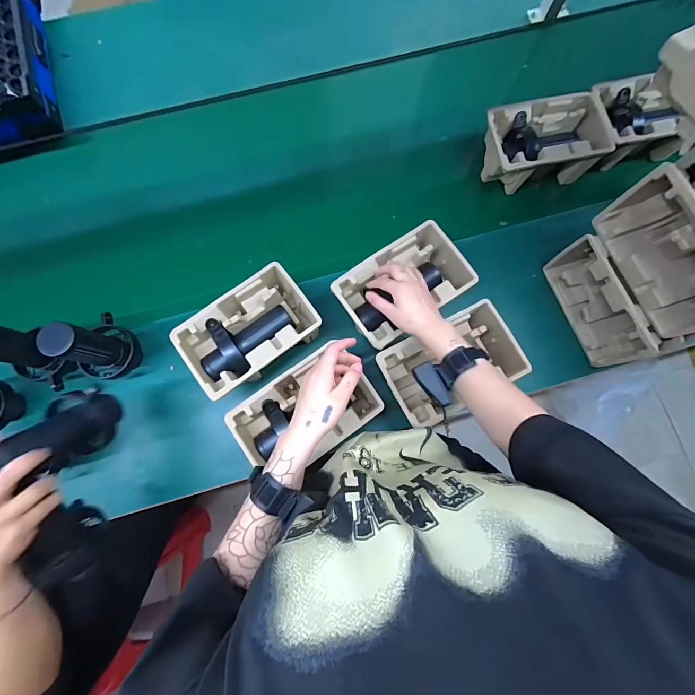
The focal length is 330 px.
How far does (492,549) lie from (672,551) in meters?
0.106

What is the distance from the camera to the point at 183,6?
2.501 feet

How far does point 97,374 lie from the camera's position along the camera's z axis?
60.1 cm

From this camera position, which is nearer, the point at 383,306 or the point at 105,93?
the point at 383,306

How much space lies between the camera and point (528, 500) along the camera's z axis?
244 millimetres

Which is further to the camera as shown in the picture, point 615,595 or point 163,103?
point 163,103

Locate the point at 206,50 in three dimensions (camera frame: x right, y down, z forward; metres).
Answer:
(-0.333, -0.701, 0.786)

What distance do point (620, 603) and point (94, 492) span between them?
76.4 centimetres

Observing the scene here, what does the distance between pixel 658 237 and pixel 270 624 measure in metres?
0.710

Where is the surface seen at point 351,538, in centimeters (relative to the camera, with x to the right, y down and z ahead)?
(0.3, 13.9, 24.3)

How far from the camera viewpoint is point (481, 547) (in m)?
0.214

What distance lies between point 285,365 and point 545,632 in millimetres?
541

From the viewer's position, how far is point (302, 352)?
66.1 cm

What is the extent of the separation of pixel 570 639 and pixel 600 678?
1.6 centimetres

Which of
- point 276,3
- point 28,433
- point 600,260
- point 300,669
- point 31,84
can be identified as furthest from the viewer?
point 276,3

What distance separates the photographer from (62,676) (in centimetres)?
65.0

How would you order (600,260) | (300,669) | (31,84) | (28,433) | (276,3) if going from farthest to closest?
(276,3) → (31,84) → (600,260) → (28,433) → (300,669)

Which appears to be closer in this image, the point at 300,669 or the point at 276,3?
the point at 300,669

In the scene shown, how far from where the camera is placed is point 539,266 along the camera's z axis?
0.687m

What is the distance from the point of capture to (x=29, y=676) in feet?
1.404

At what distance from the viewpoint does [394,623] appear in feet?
0.592

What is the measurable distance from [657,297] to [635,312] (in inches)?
1.33

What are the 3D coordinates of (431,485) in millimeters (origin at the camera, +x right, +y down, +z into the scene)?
(72, 118, 286)
